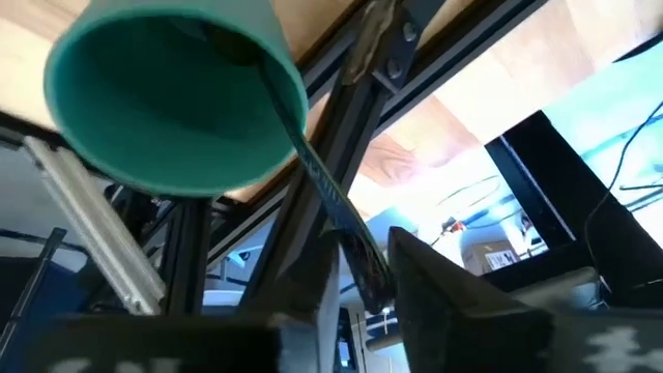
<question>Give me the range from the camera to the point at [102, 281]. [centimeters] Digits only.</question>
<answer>38</answer>
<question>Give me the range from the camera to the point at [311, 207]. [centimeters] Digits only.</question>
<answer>15</answer>
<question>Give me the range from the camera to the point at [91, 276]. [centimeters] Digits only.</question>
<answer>39</answer>
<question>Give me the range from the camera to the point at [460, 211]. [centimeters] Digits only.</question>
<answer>203</answer>
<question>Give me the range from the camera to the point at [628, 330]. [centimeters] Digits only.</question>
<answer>3</answer>
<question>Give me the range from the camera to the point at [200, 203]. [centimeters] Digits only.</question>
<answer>28</answer>
